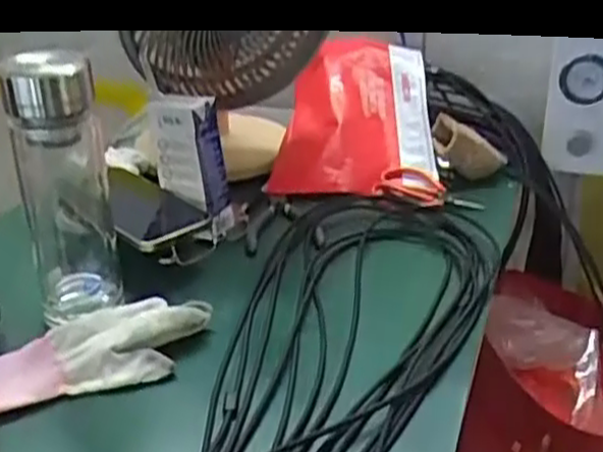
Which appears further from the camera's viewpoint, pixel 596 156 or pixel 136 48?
pixel 596 156

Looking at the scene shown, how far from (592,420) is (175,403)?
0.494 meters

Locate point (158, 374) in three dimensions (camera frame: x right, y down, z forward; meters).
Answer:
(-0.102, 0.106, 0.561)

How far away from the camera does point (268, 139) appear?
40.58 inches

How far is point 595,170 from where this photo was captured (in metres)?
0.965

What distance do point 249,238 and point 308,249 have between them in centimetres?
6.8

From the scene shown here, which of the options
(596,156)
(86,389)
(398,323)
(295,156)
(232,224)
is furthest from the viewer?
(596,156)

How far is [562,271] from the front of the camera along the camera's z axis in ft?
3.354

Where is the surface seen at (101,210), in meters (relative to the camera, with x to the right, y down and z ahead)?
(-0.161, -0.013, 0.631)

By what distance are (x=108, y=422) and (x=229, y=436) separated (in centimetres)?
9.3

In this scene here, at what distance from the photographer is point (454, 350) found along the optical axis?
57.8cm

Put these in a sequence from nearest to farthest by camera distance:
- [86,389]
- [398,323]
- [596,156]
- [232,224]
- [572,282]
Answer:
[86,389]
[398,323]
[232,224]
[596,156]
[572,282]

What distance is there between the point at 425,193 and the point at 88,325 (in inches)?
14.70

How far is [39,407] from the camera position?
0.529 meters

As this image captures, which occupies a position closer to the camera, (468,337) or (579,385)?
(468,337)

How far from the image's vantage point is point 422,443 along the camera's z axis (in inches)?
19.66

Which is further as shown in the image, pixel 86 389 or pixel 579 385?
pixel 579 385

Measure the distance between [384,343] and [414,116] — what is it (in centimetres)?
31.7

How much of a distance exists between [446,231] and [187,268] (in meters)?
0.245

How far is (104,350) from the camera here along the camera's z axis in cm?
55.7

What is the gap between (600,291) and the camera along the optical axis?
109.9cm

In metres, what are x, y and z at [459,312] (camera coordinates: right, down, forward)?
(0.127, 0.069, 0.628)

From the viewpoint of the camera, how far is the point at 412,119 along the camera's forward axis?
35.71 inches
